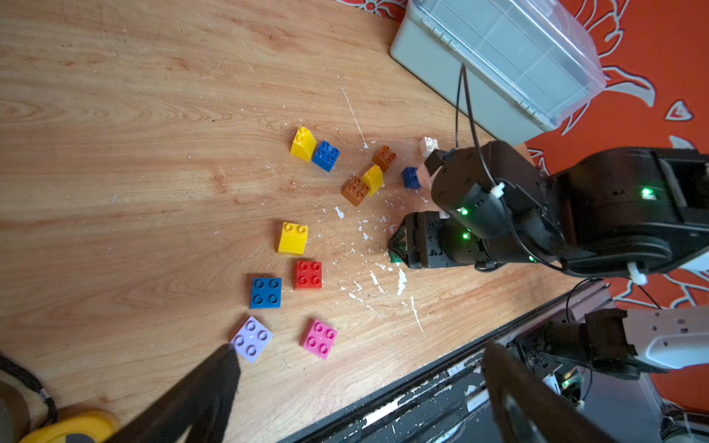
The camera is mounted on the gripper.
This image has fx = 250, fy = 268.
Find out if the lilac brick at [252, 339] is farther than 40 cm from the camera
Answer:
No
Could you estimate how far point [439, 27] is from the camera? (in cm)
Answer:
Its depth is about 47.8 cm.
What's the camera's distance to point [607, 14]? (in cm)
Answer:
Roughly 57.0 cm from the viewpoint.
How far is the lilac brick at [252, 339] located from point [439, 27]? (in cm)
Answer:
57.6 cm
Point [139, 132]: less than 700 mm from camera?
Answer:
Yes
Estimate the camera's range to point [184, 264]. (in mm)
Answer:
It's 276 mm away.
